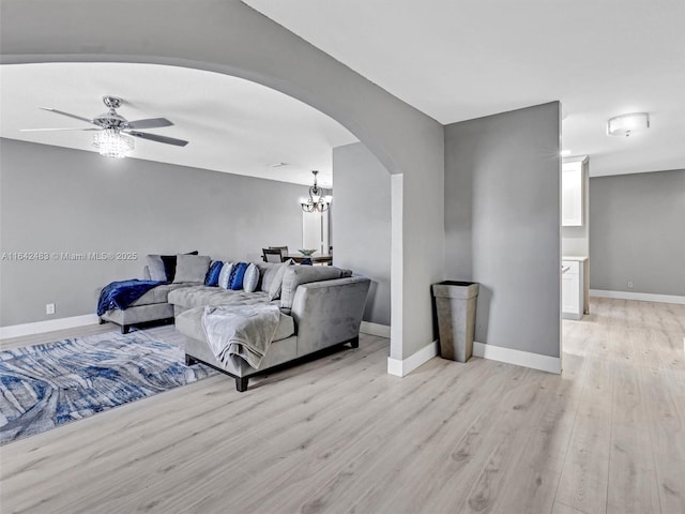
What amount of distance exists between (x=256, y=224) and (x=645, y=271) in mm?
7643

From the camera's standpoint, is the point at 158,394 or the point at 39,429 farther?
the point at 158,394

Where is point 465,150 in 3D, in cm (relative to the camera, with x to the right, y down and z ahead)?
(128, -111, 379)

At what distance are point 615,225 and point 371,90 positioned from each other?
6604 mm

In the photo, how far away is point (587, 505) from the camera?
167cm

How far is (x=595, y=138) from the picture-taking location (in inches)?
179

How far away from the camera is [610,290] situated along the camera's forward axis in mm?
7137

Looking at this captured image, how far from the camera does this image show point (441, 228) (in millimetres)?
3895

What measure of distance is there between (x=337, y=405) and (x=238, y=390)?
0.85m

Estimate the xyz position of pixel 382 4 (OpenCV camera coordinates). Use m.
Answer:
(0.21, -1.34, 1.93)

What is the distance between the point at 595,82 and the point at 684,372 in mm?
2668

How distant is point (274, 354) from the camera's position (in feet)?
10.4

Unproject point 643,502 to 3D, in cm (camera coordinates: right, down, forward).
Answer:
(140, 114, 168)

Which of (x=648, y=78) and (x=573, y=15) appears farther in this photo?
(x=648, y=78)

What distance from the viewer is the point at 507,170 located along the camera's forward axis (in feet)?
11.6

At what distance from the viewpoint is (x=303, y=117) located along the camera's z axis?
12.4ft

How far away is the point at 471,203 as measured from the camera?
3758mm

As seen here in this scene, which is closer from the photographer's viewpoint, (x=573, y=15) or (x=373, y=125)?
(x=573, y=15)

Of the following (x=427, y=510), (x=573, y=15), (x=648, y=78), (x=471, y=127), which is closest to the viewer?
(x=427, y=510)

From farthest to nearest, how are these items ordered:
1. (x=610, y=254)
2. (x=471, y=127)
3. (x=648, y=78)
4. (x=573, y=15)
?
(x=610, y=254) → (x=471, y=127) → (x=648, y=78) → (x=573, y=15)

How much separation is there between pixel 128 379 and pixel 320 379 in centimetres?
168

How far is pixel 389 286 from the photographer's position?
4.57 meters

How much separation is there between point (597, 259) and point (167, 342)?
25.5 feet
